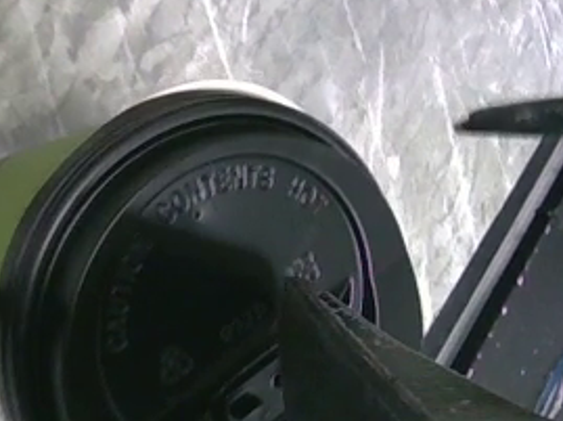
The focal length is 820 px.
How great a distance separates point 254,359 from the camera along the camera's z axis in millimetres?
152

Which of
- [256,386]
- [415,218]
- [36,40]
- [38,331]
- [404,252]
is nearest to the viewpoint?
[38,331]

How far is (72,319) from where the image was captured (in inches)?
5.05

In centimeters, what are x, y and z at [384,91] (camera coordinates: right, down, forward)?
(4.4, -5.3, 37.9)

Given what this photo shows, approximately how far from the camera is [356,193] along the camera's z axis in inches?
6.56

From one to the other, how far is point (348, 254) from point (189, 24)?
0.161 m

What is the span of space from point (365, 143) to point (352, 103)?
0.019 meters

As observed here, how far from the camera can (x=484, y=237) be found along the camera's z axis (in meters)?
0.438

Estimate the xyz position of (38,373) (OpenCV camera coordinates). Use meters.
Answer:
(-0.039, 0.026, 0.128)

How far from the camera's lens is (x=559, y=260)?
18.88 inches

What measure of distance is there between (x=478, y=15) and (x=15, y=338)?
1.161ft

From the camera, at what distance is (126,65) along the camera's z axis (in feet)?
0.922

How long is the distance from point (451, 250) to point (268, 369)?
0.273 m

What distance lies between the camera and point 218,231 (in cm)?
14.6

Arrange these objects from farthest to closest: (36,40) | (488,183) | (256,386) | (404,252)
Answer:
(488,183) → (36,40) → (404,252) → (256,386)

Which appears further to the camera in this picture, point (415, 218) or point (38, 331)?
point (415, 218)

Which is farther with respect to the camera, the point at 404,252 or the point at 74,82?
the point at 74,82

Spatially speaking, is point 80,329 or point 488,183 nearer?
point 80,329

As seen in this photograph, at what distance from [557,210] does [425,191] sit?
115mm

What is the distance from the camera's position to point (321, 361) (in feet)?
0.387

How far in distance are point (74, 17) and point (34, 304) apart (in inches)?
6.35

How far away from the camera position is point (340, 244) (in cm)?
16.5

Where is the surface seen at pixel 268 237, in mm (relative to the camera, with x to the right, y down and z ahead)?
(-3, 5, 154)
